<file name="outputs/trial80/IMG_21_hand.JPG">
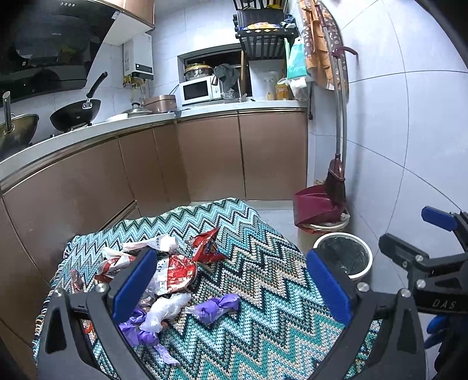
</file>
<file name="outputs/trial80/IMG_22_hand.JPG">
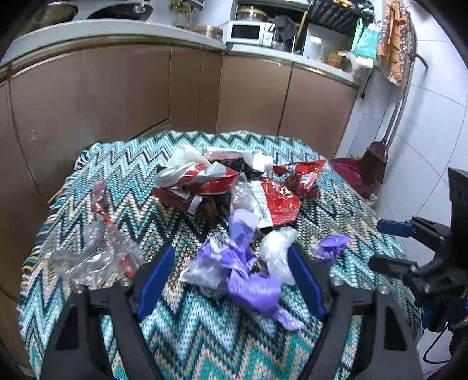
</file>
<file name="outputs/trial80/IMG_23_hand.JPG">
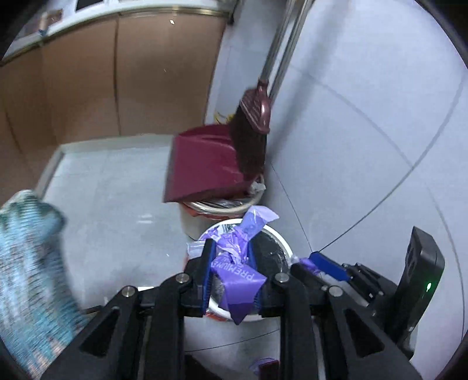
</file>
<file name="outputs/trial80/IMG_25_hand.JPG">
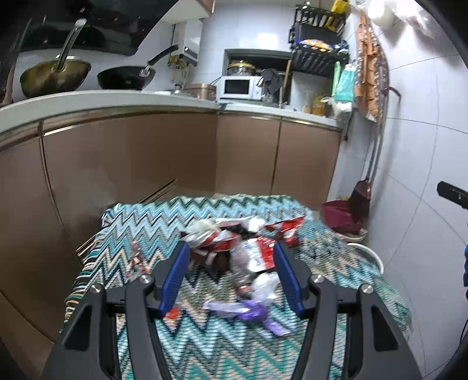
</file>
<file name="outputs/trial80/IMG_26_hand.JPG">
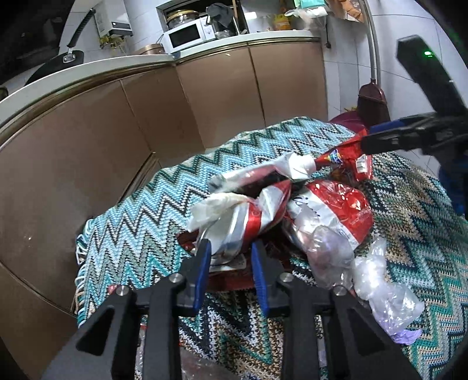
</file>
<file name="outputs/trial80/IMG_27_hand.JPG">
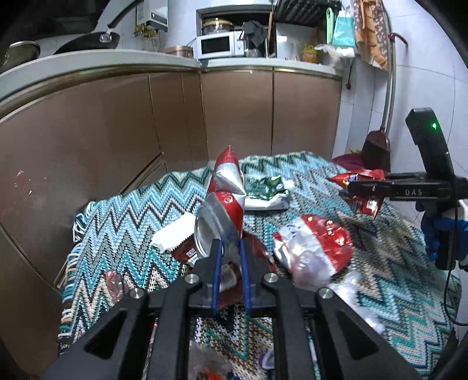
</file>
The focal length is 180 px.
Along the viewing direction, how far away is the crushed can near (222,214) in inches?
Around 5.0 in
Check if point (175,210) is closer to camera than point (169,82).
Yep
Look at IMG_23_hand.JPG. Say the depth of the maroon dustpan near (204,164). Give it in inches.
Around 19.2 in
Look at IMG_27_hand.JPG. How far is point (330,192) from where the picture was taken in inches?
Around 12.4 in
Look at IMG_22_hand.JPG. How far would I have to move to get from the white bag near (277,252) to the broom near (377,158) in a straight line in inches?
Around 30.5 in
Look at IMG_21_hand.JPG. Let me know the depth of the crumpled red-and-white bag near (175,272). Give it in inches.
Around 11.5 in
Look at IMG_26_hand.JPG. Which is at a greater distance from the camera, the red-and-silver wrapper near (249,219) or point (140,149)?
Point (140,149)
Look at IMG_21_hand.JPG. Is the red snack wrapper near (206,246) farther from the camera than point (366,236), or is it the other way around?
Point (366,236)
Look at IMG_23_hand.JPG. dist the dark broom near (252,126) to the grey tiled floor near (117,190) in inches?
Around 26.6 in
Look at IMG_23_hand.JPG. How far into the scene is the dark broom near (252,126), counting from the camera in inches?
Around 14.0 in
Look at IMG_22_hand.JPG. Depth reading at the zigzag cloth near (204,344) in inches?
Around 4.8 in
